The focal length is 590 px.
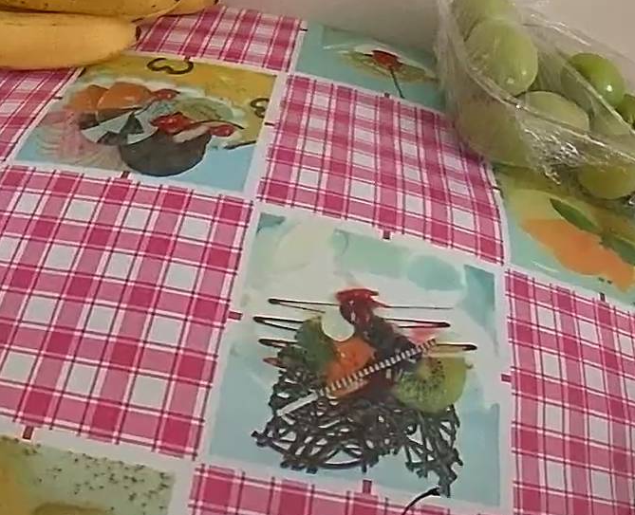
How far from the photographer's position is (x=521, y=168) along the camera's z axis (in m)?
0.350

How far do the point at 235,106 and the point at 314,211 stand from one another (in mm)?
90

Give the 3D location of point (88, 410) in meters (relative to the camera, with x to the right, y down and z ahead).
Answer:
(-0.082, 0.052, 0.192)

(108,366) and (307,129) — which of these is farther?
(307,129)

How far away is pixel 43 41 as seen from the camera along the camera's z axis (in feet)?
0.982

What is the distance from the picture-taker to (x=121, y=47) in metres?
0.316

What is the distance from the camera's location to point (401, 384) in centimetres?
22.8

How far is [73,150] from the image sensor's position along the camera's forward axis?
0.889 ft

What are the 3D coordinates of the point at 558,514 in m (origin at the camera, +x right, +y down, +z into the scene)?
(0.102, 0.098, 0.208)

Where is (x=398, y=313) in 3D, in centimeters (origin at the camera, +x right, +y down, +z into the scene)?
(3.5, 2.3, 25.0)

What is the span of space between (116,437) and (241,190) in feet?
0.432

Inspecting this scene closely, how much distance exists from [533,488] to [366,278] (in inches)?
4.51

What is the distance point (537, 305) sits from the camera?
0.898 ft

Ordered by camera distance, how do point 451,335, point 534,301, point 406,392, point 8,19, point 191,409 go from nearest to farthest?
point 191,409 → point 406,392 → point 451,335 → point 534,301 → point 8,19

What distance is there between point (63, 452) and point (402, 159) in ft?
0.746

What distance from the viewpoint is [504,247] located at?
11.45 inches

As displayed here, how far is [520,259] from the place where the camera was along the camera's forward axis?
0.949 ft

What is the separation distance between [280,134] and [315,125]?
0.081ft

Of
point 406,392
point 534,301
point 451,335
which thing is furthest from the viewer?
point 534,301

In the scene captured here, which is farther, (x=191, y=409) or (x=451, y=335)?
(x=451, y=335)

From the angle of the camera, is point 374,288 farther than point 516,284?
No

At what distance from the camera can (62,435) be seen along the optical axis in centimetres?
18.3

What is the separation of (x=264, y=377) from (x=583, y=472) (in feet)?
0.474
